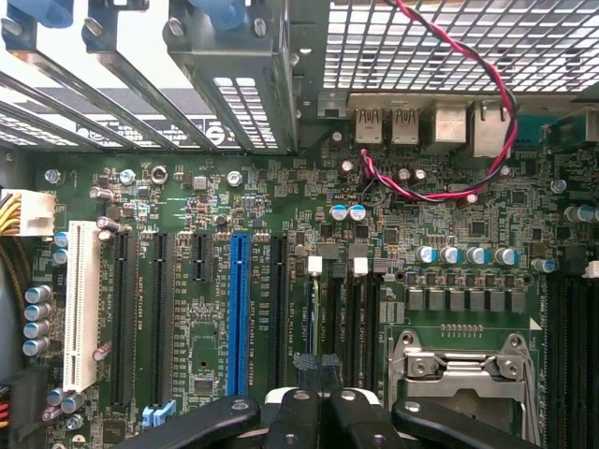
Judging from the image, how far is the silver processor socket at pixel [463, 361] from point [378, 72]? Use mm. Roughly 148 millimeters.
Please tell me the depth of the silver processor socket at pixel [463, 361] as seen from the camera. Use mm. Roughly 189 millimeters.
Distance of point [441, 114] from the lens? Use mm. Roughly 168 millimeters.
